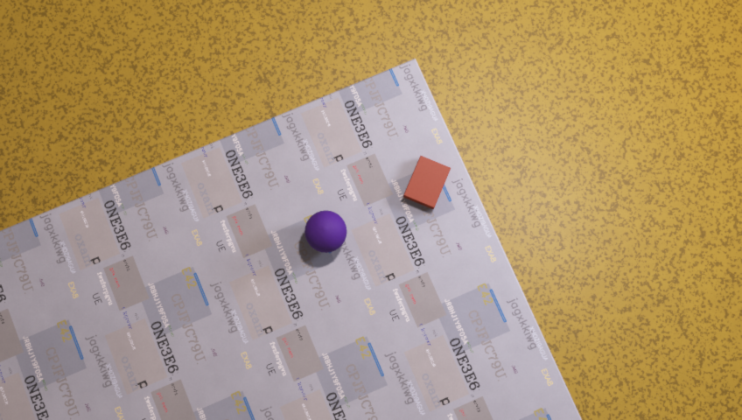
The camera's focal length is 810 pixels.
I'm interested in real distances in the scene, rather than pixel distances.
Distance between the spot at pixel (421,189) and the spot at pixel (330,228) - 14.2 cm
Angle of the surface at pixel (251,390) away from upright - 90 degrees
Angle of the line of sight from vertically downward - 9 degrees
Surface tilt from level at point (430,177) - 0 degrees
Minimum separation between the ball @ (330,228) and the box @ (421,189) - 9.0 cm
